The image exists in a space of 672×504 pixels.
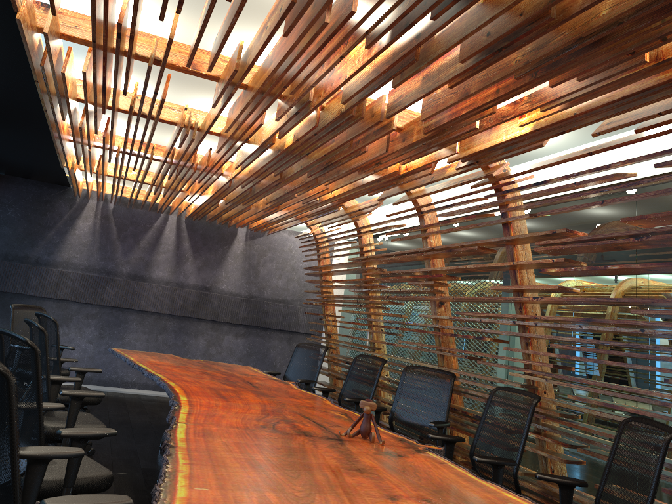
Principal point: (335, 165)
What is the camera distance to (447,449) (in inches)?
168

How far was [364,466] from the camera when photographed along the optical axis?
2.93 meters

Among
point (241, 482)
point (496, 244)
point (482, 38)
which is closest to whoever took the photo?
point (241, 482)

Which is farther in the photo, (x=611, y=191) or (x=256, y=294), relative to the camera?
(x=256, y=294)

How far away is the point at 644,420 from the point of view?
10.6ft

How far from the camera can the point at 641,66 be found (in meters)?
2.89

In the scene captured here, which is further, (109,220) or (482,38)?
(109,220)

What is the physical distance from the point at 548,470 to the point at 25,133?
19.9ft

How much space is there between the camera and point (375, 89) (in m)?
3.57

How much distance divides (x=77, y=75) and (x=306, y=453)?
14.7 feet

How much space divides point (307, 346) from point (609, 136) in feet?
14.8

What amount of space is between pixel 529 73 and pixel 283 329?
8.24 metres

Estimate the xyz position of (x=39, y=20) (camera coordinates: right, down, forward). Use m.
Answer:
(-1.96, -0.96, 3.80)

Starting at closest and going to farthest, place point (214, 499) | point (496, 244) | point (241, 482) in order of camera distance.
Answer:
point (214, 499) → point (241, 482) → point (496, 244)

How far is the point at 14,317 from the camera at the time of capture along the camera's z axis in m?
6.49

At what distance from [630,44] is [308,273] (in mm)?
7019

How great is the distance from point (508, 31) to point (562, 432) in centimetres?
307

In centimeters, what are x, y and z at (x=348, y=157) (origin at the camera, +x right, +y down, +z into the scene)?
(11, -8, 513)

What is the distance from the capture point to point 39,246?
9.15 metres

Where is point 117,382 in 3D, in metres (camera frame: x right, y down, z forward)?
(-3.49, 3.46, 9.17)

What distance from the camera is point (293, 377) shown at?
741cm

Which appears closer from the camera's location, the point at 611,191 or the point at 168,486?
the point at 168,486

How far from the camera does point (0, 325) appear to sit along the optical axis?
8.74 meters
